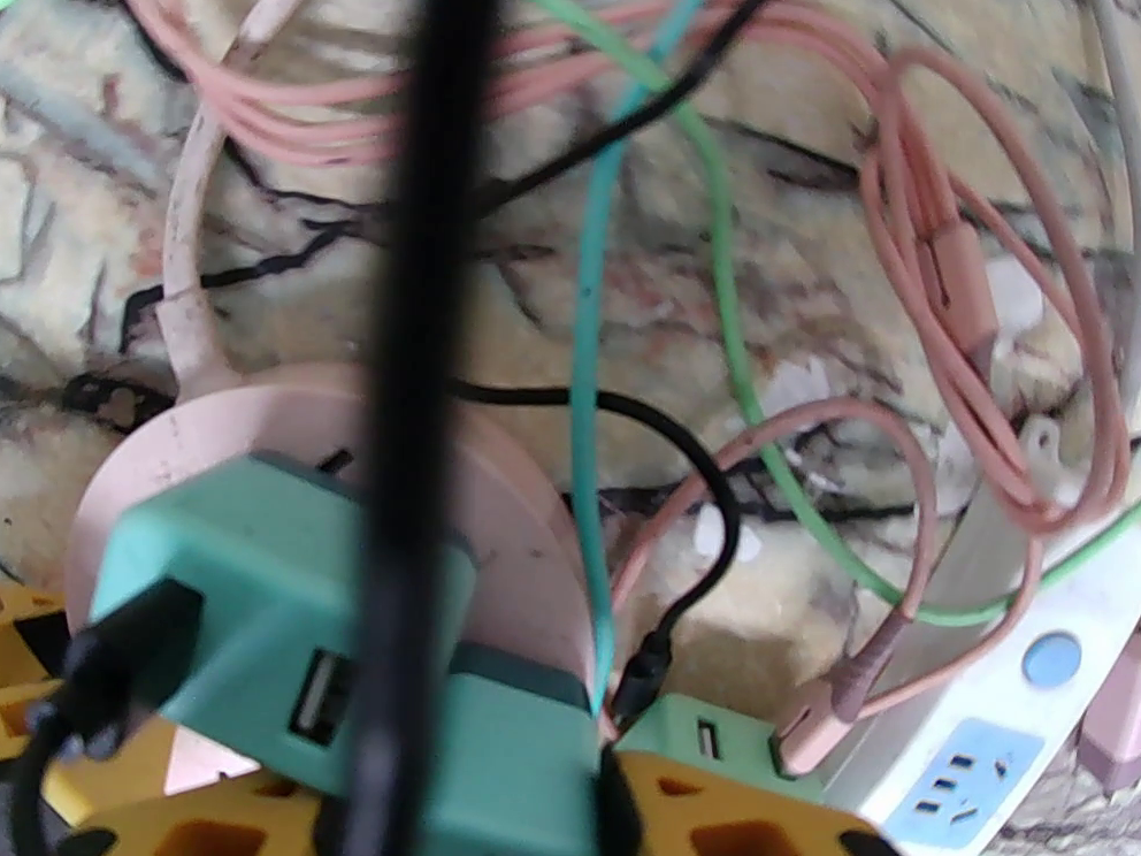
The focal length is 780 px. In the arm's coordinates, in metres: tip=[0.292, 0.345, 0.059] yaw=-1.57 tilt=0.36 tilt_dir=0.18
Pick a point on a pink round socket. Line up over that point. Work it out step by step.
Pink round socket: pixel (526, 610)
Spot straight below the gripper: (499, 725)
Offset right in the picture: about 0.003 m
Offset up in the picture: about 0.004 m
Picture right, in the arm's axes = (cos(yaw), sin(yaw)) = (cos(-1.57), sin(-1.57)) = (0.001, -1.000)
Picture up, in the arm's axes = (-sin(yaw), cos(yaw)) = (1.000, 0.001)
Move = offset right * picture right + offset up * picture up = 0.003 * (0.001, -1.000) + 0.004 * (1.000, 0.001) = (0.004, -0.003) m
New position = tip + move = (0.292, 0.345) + (0.004, -0.003) = (0.296, 0.342) m
Distance to move = sqrt(0.004^2 + (-0.003)^2) = 0.005 m
Already lined up (within 0.02 m)? 0.005 < 0.02, so yes
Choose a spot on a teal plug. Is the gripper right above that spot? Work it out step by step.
Teal plug: pixel (260, 536)
Spot straight below the gripper: (499, 725)
Offset right in the picture: about -0.027 m
Offset up in the picture: about 0.027 m
Picture right, in the arm's axes = (cos(yaw), sin(yaw)) = (cos(-1.57), sin(-1.57)) = (0.001, -1.000)
Picture up, in the arm's axes = (-sin(yaw), cos(yaw)) = (1.000, 0.001)
Move = offset right * picture right + offset up * picture up = -0.027 * (0.001, -1.000) + 0.027 * (1.000, 0.001) = (0.027, 0.027) m
New position = tip + move = (0.292, 0.345) + (0.027, 0.027) = (0.319, 0.372) m
Distance to move = sqrt(0.027^2 + 0.027^2) = 0.038 m
Lined up (within 0.02 m)? 0.038 >= 0.02, so no
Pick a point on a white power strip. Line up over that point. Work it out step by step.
White power strip: pixel (940, 769)
Spot straight below the gripper: (499, 725)
Offset right in the picture: about 0.091 m
Offset up in the picture: about -0.044 m
Picture right, in the arm's axes = (cos(yaw), sin(yaw)) = (cos(-1.57), sin(-1.57)) = (0.001, -1.000)
Picture up, in the arm's axes = (-sin(yaw), cos(yaw)) = (1.000, 0.001)
Move = offset right * picture right + offset up * picture up = 0.091 * (0.001, -1.000) + (-0.044) * (1.000, 0.001) = (-0.044, -0.091) m
New position = tip + move = (0.292, 0.345) + (-0.044, -0.091) = (0.248, 0.254) m
Distance to move = sqrt((-0.044)^2 + (-0.091)^2) = 0.101 m
Already lined up (within 0.02 m)? 0.101 >= 0.02, so no
